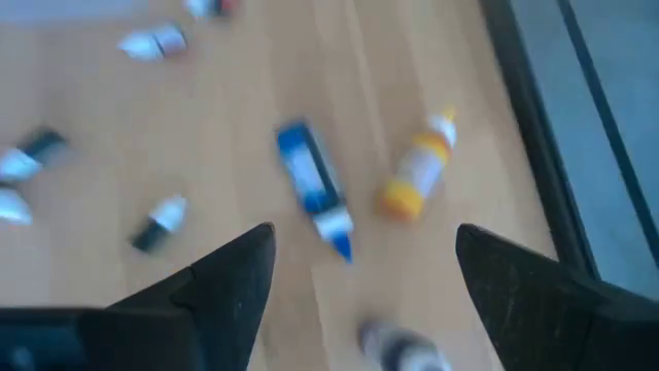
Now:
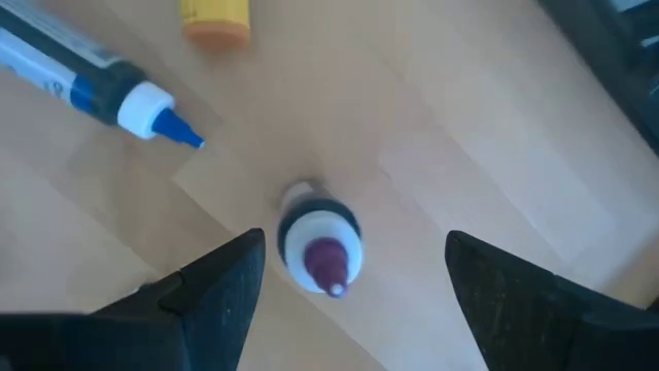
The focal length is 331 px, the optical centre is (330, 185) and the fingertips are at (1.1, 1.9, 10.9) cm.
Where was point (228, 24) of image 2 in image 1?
[402, 204]
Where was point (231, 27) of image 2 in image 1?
[404, 207]
